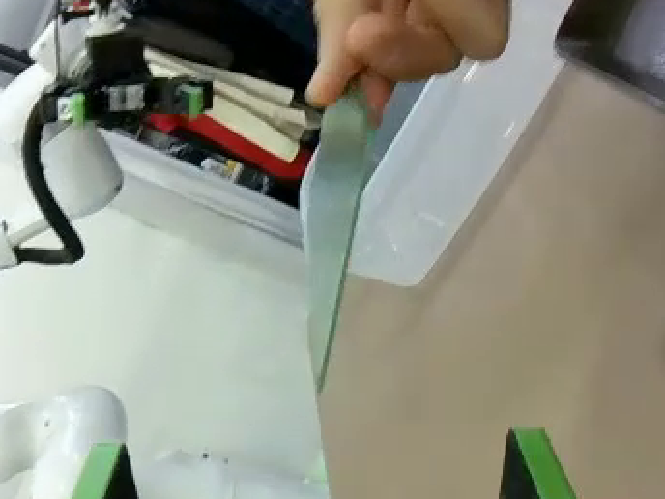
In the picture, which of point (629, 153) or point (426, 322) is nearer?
point (629, 153)

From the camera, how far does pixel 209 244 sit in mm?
1854

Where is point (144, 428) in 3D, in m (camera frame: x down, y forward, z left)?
(0.550, 2.039, 0.576)

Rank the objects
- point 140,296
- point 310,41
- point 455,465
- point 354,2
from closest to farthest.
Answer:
point 354,2 < point 455,465 < point 310,41 < point 140,296

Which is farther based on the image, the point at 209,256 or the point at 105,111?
the point at 209,256

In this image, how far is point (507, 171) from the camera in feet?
1.882

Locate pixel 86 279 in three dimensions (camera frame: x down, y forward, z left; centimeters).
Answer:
(8.3, 185.2, 68.3)

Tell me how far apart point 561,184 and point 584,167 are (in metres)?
0.026

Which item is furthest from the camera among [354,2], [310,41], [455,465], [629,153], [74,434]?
[310,41]

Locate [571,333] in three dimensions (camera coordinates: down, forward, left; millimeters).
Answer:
(53, 421, -151)

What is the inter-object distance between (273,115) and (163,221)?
1.360ft

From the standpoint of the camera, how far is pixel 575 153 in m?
0.490

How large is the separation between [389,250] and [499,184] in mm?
110

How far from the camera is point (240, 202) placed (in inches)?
84.68

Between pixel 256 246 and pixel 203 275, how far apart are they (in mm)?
167

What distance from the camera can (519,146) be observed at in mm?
568

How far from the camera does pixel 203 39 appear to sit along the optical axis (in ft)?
5.675

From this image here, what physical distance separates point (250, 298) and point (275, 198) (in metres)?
0.554

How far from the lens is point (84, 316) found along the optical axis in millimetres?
1892

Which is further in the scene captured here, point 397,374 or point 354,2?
point 397,374

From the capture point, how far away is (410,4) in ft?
0.788

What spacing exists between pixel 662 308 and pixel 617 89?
0.182 m

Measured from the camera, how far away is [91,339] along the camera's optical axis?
1920 millimetres
